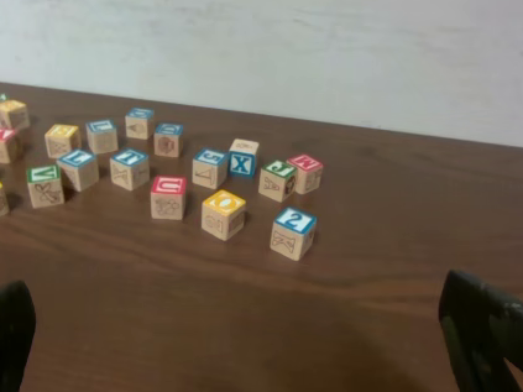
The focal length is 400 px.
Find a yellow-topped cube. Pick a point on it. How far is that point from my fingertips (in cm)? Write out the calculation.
Where the fingertips would meet: at (227, 315), depth ≈ 9.5 cm
Yellow-topped cube: at (223, 205), depth ≈ 36.3 cm
Forward = object depth − fingertip depth = 36.3 − 9.5 = 26.8 cm
Right of the fingertips ≈ -0.4 cm
Down from the fingertips ≈ 0.0 cm
Distance = √(forward² + right² + down²) = √(26.8² + (-0.4)² + 0.0²) = 26.8 cm
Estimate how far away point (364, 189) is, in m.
0.456
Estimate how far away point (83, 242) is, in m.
0.354
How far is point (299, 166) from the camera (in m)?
0.431
